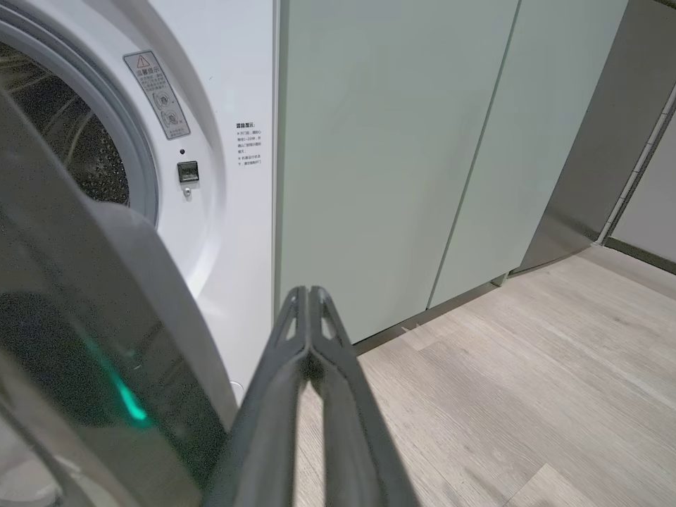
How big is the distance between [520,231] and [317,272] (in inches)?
27.44

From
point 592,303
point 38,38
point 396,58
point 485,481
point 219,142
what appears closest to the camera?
point 38,38

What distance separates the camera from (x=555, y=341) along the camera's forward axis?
95.0 centimetres

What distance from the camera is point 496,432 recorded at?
703mm

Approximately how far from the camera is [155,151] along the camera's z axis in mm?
331

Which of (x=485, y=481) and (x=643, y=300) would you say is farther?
(x=643, y=300)

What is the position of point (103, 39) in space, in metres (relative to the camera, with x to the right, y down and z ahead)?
(-0.195, -0.178, 0.259)

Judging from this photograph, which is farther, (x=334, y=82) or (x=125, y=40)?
(x=334, y=82)

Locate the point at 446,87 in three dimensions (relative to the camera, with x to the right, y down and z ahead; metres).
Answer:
(0.161, -0.247, 0.518)

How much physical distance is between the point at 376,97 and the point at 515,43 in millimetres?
312

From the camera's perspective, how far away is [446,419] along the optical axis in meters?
0.713

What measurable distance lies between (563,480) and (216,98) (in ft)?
2.724

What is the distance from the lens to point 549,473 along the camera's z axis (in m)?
0.645

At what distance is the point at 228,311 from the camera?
1.554 ft

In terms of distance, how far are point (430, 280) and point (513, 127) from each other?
14.14 inches

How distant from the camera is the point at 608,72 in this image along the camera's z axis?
2.743 ft

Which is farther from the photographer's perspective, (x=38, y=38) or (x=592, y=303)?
(x=592, y=303)

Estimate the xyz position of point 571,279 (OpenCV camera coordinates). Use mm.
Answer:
(806, 92, 1244)

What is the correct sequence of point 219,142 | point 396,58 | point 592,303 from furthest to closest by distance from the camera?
point 592,303, point 396,58, point 219,142

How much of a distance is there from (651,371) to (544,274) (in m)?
0.437

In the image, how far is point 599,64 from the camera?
2.581ft

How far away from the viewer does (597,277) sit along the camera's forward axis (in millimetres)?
1281

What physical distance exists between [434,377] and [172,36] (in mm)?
794
